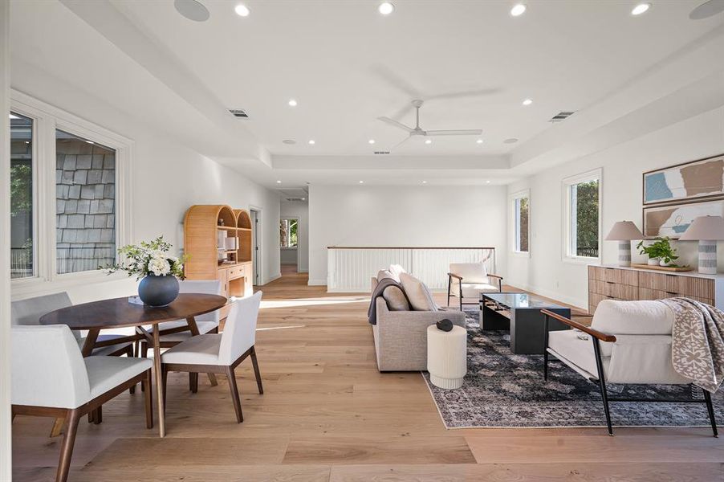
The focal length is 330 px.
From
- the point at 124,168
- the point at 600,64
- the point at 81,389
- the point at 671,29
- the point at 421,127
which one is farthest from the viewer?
the point at 421,127

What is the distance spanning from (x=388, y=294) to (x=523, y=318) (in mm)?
1500

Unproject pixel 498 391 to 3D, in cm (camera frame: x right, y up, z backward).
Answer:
(109, -121, -265)

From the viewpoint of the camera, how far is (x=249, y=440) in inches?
81.0

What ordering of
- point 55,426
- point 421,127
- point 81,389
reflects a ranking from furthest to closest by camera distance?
point 421,127
point 55,426
point 81,389

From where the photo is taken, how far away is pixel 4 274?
1.29 meters

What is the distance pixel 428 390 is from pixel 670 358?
1.60m

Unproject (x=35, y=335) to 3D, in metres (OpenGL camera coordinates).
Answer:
(-1.60, -0.46, -1.61)

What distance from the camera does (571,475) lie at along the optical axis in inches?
69.2

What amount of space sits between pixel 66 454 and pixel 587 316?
5635 mm

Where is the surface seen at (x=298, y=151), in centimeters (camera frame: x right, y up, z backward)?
(-123, 173, -638)

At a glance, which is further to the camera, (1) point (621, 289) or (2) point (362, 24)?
(1) point (621, 289)

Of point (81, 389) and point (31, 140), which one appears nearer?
point (81, 389)

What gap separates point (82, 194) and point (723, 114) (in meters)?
6.59

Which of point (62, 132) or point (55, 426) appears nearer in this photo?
point (55, 426)

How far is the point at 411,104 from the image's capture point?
408 centimetres

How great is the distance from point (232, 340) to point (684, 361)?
2798 mm

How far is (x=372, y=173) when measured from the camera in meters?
7.13

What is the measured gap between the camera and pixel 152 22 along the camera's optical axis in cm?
253

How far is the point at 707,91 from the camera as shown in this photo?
3096 mm

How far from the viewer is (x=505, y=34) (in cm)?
271

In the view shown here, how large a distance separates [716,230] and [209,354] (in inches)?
182

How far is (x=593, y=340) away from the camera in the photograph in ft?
6.88
